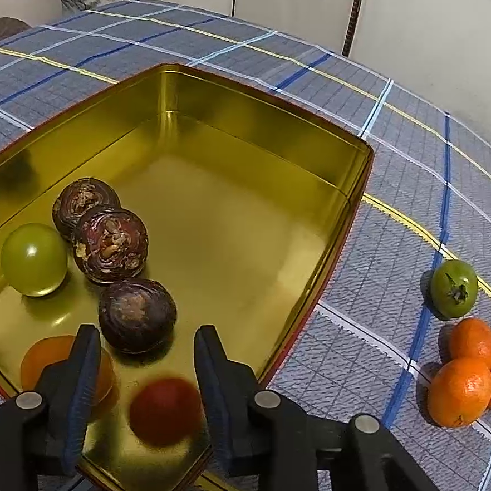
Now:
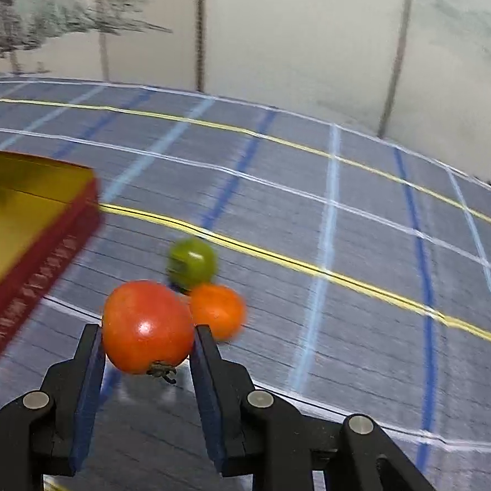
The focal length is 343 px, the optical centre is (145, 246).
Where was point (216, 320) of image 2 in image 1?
[486, 361]
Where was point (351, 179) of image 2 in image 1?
out of view
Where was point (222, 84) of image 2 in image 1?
[368, 64]
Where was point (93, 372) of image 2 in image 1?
on the gripper
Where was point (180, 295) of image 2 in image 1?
[436, 319]
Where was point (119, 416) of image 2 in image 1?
hidden
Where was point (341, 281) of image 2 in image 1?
out of view
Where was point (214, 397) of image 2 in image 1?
on the gripper
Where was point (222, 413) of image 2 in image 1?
on the gripper
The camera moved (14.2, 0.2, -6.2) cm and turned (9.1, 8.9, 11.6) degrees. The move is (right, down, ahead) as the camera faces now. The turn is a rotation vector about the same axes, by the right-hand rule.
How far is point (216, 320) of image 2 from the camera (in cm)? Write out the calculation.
In image 1: (486, 361)
Lens distortion: too large to triangulate
Estimated depth ≈ 19.2 cm
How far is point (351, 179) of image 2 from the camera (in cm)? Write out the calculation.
In image 1: out of view, so can't triangulate
Estimated depth ≈ 34.0 cm
